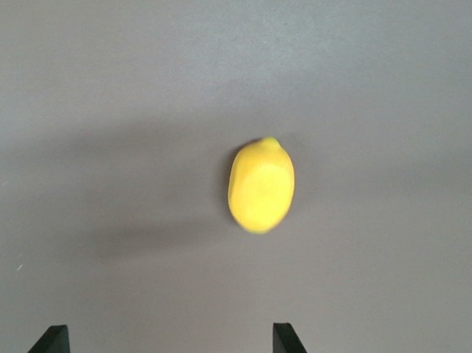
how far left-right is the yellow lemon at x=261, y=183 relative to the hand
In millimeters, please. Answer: right 71 mm
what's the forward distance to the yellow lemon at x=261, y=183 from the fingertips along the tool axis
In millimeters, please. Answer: around 154 mm
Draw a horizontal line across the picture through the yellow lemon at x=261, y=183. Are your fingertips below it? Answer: yes
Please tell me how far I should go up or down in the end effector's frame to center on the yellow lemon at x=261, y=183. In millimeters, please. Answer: up 59 mm
